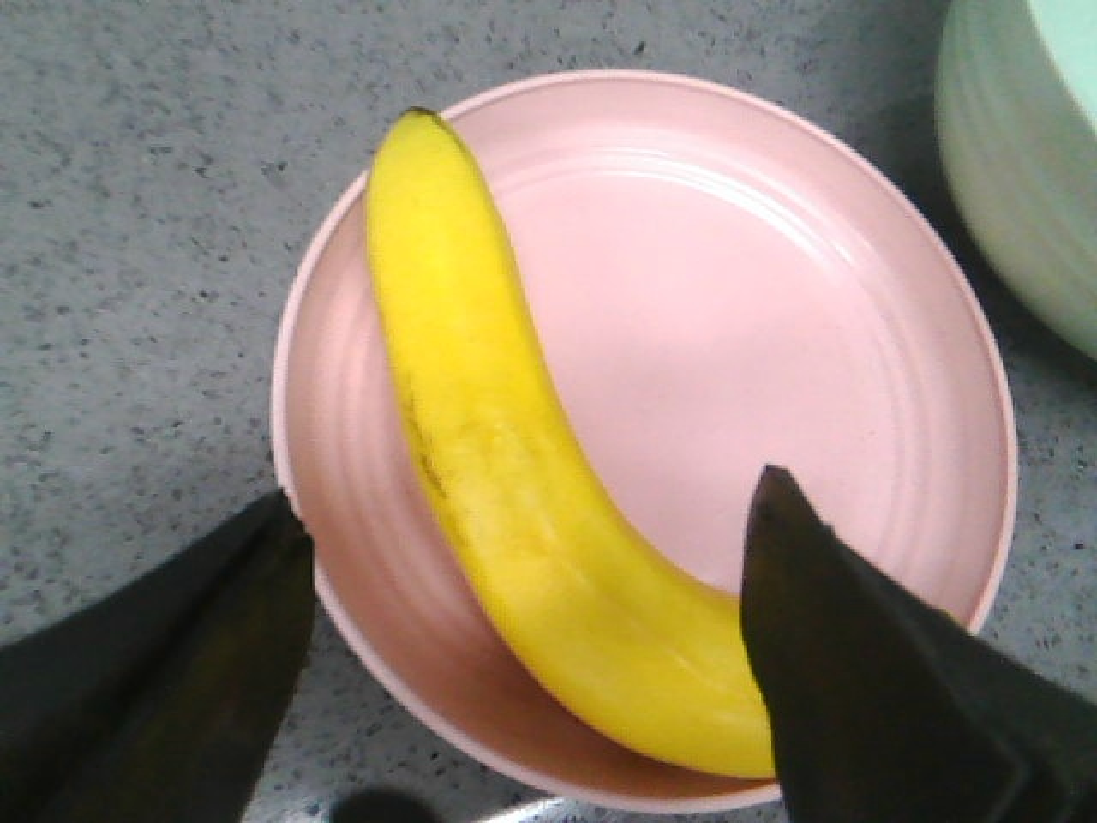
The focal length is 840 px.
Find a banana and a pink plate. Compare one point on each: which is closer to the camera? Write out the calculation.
Banana: pixel (626, 638), depth ≈ 17.3 cm
Pink plate: pixel (748, 307), depth ≈ 25.4 cm
Comparison: 17.3 < 25.4
Closer to the camera: banana
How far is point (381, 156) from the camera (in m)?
0.213
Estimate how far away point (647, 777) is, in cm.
18.8
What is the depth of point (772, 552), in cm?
11.1
